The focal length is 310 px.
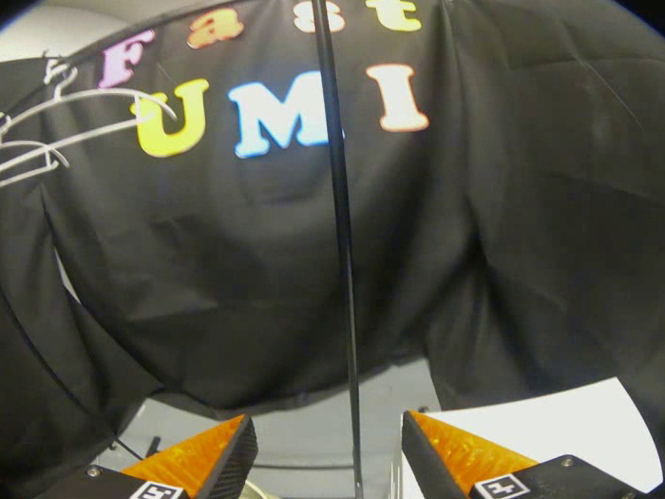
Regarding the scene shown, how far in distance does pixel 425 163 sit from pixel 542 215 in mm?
471

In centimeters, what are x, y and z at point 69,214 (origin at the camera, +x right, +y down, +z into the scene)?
(-99.5, -19.5, 83.5)

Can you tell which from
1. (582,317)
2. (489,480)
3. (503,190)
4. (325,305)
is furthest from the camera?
(325,305)

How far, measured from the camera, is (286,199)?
0.97 m

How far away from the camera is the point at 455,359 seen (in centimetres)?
112.5

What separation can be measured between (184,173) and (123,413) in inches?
44.54

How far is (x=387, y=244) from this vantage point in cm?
105.3

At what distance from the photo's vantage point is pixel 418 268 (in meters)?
1.11

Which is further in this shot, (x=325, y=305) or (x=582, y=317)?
(x=325, y=305)

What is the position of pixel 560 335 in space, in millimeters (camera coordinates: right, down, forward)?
(593, 230, 597)

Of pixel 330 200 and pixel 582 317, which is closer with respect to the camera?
pixel 582 317

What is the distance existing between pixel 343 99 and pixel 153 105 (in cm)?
65.9

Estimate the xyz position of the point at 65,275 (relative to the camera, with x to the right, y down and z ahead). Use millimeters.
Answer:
(-1089, 74, 882)

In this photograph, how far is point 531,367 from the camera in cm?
71.6

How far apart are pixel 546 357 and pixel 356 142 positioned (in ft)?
3.08

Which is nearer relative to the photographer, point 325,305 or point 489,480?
point 489,480

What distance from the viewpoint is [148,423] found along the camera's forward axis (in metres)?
0.91

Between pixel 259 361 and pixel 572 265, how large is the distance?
1094 millimetres

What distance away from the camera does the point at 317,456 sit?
84.5 centimetres

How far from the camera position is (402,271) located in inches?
44.49

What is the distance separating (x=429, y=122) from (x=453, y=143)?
0.12 meters

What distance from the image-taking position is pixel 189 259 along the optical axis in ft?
3.13

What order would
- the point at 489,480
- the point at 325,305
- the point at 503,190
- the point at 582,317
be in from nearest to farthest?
the point at 489,480
the point at 582,317
the point at 503,190
the point at 325,305
